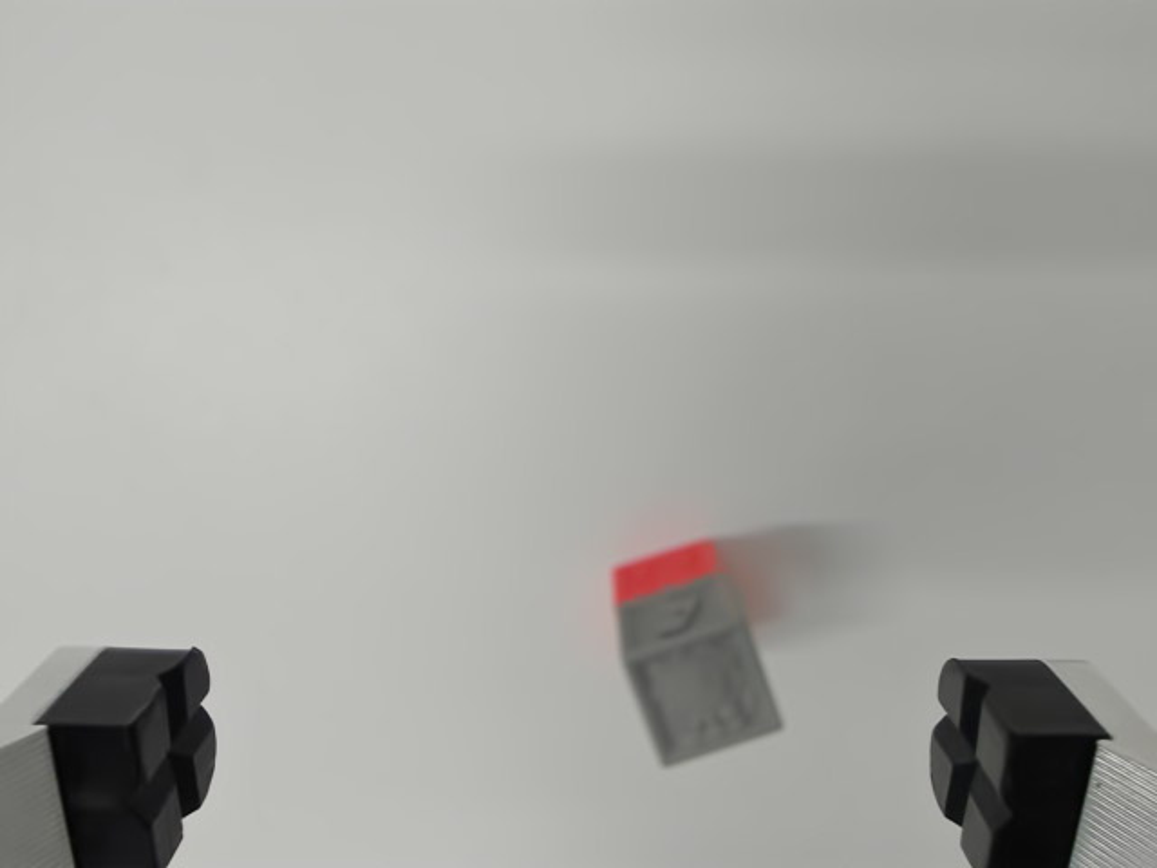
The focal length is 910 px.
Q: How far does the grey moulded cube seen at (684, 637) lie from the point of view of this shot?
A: 37.8 cm.
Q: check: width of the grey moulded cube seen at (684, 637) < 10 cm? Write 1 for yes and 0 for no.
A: 1
